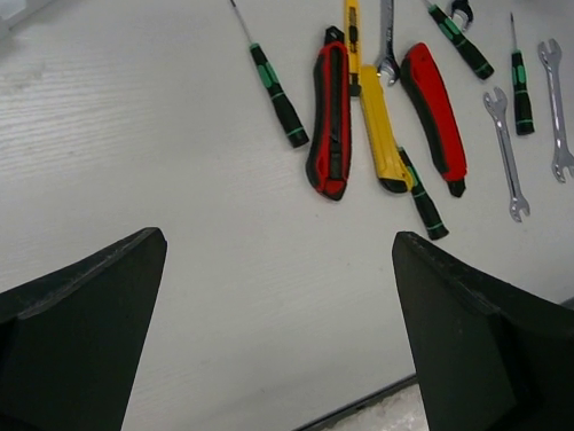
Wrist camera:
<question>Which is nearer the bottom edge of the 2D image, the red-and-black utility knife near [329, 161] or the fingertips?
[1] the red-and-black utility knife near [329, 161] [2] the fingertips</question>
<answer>2</answer>
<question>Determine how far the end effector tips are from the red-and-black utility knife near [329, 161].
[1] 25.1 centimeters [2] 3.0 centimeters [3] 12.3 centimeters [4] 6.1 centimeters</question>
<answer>1</answer>
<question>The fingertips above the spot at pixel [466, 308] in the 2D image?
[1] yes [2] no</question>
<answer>1</answer>
